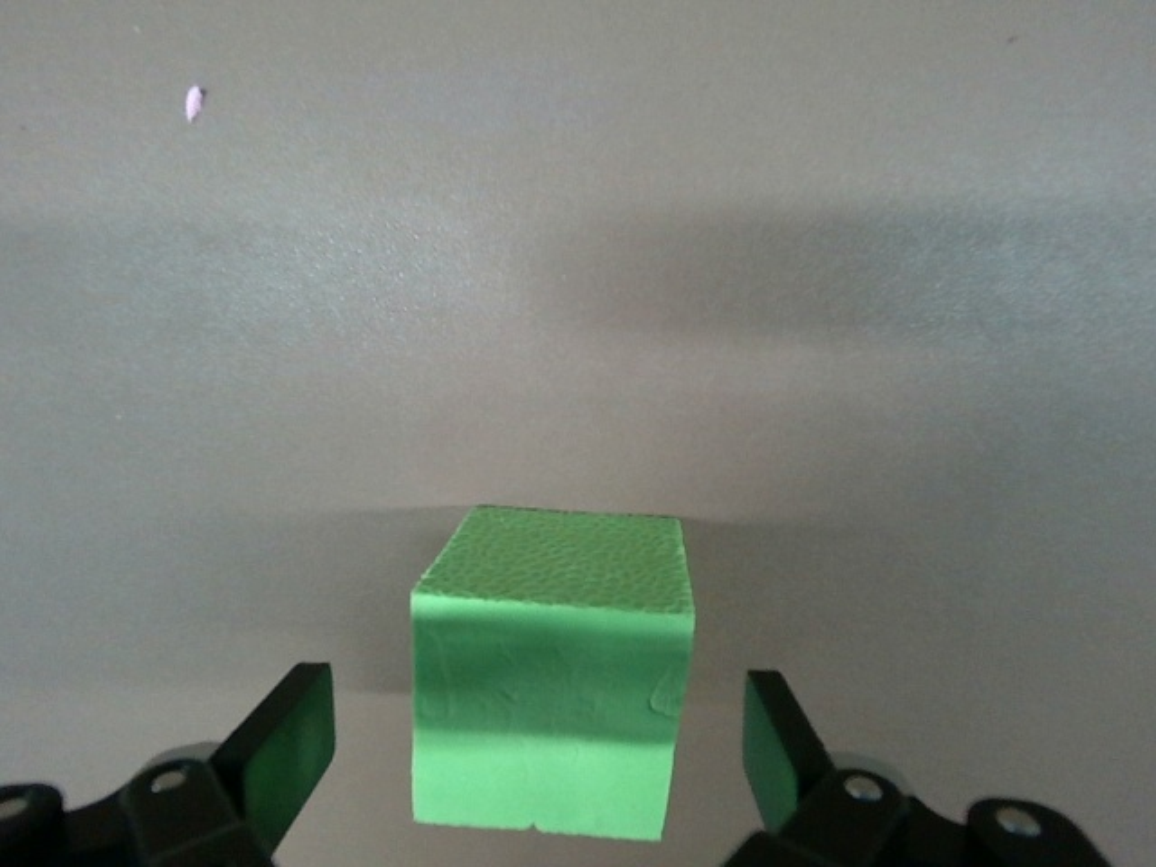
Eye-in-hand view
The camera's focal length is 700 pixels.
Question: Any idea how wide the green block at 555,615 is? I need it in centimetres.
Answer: 5.9

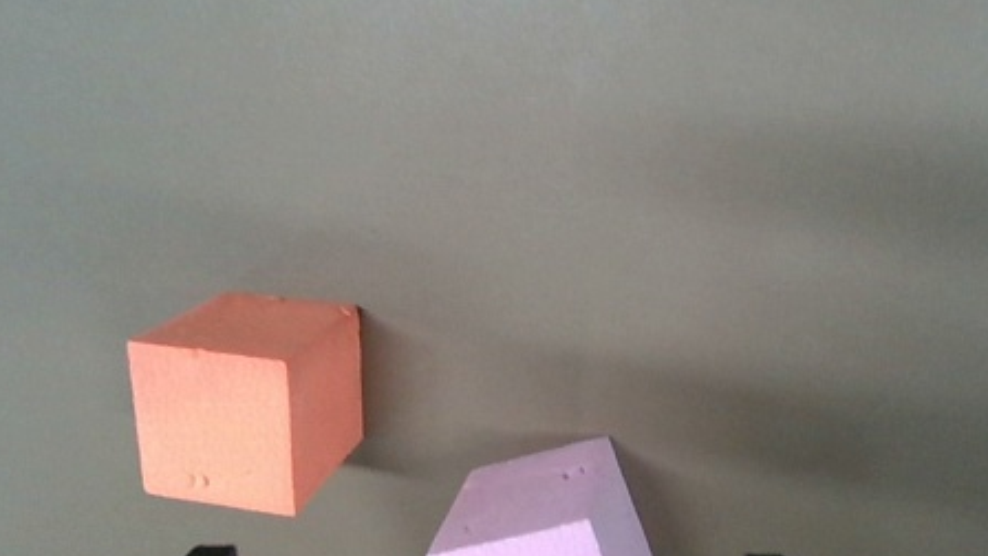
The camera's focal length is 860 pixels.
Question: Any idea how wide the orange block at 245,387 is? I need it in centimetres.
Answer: 8.2

